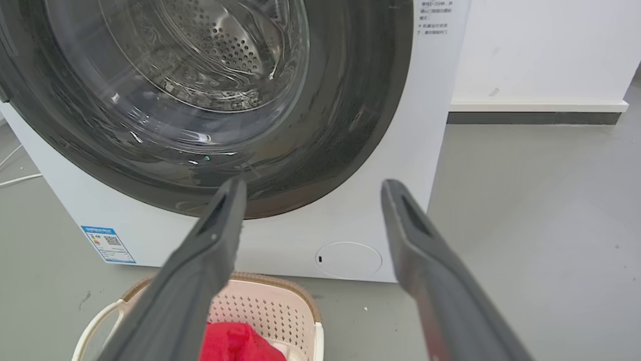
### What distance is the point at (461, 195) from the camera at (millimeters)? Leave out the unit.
863

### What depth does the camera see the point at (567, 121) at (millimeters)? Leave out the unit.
1062

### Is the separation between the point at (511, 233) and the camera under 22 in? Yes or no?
no

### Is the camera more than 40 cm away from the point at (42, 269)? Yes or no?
yes

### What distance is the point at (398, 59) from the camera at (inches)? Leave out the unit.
12.8

